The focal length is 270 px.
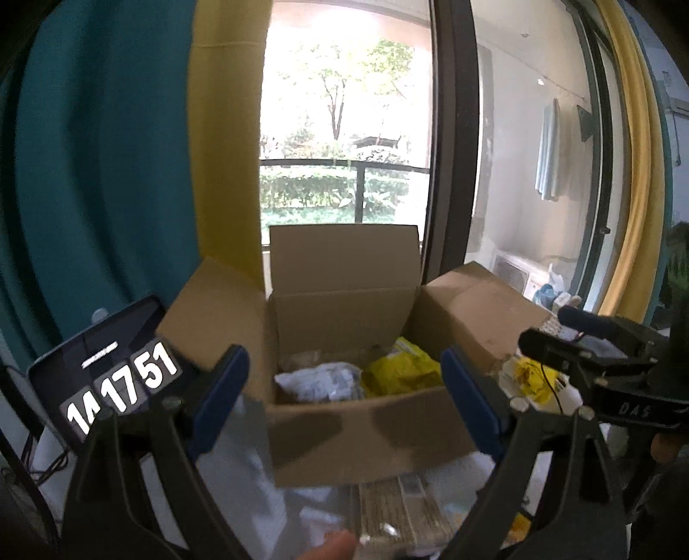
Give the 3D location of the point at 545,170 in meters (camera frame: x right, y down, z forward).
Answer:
(1.258, -0.670, 1.180)

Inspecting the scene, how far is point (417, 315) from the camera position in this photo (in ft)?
1.56

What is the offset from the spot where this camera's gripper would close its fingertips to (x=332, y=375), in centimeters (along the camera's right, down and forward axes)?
(-1.3, 8.6, 18.5)

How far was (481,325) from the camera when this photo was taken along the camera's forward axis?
33.3 centimetres

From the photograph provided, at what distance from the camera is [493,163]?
1.81 meters

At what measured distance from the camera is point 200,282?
0.942ft

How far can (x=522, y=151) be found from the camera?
62.03 inches

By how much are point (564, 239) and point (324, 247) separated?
75.99 inches

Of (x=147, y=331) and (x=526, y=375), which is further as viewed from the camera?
(x=526, y=375)

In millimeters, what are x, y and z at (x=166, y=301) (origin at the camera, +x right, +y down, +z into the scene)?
(-241, 31, 304)

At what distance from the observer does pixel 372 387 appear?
0.35 metres

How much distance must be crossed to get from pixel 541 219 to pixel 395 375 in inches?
81.45

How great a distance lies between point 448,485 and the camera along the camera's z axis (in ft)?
0.77

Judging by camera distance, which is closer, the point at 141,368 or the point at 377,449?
the point at 377,449

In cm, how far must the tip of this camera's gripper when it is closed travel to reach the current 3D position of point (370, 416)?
13.2

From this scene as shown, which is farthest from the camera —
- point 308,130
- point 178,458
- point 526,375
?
point 308,130

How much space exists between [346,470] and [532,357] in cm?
20.9

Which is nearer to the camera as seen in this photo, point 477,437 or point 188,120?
point 477,437

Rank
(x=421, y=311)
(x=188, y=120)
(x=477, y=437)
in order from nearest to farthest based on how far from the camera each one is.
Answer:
(x=477, y=437) → (x=188, y=120) → (x=421, y=311)

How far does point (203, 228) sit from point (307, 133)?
4.763ft

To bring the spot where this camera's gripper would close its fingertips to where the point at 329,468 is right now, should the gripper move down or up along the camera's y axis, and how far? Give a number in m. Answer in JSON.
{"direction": "down", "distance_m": 0.156}

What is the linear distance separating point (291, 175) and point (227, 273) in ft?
4.82

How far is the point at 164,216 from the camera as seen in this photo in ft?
0.80

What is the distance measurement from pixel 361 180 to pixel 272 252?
152.2cm

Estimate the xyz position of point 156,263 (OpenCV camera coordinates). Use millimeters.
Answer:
(-231, -19, 269)

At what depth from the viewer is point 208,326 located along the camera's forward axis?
9.48 inches

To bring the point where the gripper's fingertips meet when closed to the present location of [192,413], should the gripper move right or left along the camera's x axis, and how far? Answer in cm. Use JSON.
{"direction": "left", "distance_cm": 4.6}
